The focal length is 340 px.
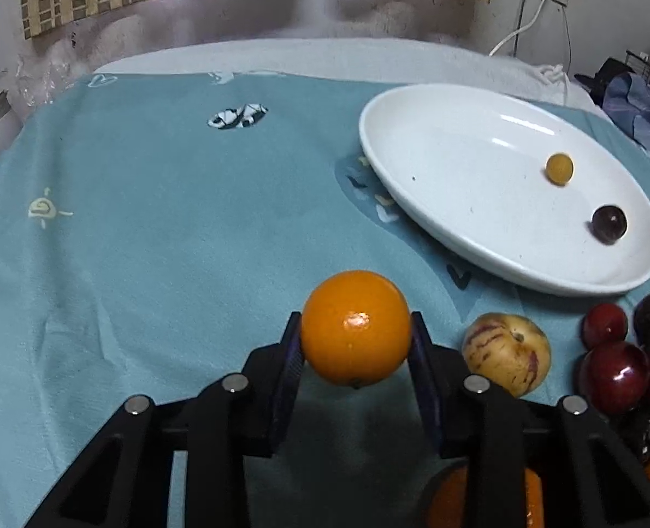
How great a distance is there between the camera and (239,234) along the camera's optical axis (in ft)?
0.611

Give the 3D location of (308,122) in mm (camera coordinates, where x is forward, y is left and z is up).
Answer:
(265, 15, 119)

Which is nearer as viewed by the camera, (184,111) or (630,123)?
(184,111)

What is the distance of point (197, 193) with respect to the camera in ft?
0.679

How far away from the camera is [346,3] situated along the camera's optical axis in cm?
75.3

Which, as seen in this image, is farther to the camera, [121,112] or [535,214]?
[121,112]

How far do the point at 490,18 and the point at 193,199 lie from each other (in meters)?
1.116

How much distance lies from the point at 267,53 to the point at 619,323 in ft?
1.672

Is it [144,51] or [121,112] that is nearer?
[121,112]

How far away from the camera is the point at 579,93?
368 mm

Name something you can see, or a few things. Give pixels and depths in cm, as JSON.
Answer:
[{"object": "speckled fruit", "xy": [508, 353], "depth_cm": 11.4}, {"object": "orange", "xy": [356, 328], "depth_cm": 10.0}]

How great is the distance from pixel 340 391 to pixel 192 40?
3.467 ft

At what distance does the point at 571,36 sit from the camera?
76.3cm

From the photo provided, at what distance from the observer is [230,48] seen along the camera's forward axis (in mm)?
431

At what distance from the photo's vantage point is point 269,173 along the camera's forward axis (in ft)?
0.721

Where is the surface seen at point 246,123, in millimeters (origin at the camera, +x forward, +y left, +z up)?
(257, 67, 115)

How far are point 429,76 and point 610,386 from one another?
0.433 m

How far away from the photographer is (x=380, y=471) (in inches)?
4.42
